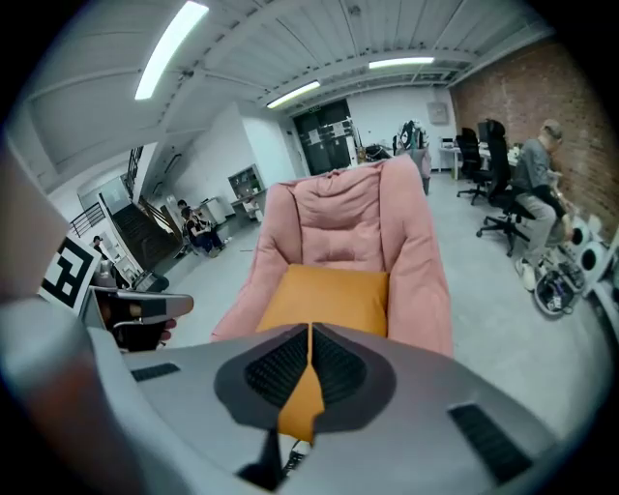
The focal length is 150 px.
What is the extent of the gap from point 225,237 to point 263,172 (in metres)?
1.649

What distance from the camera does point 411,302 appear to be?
27.9cm

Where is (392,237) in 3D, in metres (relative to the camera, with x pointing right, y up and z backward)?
(0.261, 0.041, -0.433)

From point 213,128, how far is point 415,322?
4321 millimetres

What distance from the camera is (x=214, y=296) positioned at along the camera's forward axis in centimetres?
151.3

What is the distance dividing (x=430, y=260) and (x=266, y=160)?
11.558 ft

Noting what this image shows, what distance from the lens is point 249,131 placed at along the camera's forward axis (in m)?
2.362

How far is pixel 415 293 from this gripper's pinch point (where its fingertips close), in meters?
0.306

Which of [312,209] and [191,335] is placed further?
[191,335]

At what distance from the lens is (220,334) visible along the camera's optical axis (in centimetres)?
34.5

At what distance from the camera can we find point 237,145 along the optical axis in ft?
8.228

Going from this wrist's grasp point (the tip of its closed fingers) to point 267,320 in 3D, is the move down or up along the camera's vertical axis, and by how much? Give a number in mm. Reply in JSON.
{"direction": "down", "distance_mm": 149}

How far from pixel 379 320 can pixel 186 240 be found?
331.9 cm

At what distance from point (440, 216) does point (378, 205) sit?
1.766 metres

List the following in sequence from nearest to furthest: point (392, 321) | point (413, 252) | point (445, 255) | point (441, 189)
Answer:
point (392, 321)
point (413, 252)
point (445, 255)
point (441, 189)

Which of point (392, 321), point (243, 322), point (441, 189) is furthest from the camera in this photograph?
point (441, 189)

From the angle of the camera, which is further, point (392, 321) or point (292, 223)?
point (292, 223)

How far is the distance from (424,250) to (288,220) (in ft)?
1.629

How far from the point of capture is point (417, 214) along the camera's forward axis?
1.157 feet

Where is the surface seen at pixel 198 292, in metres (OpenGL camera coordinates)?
(-1.543, -0.584, -1.664)

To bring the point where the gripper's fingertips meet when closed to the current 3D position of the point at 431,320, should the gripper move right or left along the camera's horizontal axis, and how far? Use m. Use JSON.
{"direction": "right", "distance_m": 0.244}

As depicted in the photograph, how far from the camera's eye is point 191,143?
2652 millimetres

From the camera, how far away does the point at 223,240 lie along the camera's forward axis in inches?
115.21

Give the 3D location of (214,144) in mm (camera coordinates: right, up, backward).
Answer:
(-2268, 2471, -2583)

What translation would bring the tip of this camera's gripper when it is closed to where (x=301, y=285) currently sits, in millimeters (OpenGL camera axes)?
(-24, -58, -334)

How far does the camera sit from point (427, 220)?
33.4cm

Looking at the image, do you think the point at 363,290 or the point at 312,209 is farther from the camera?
the point at 312,209
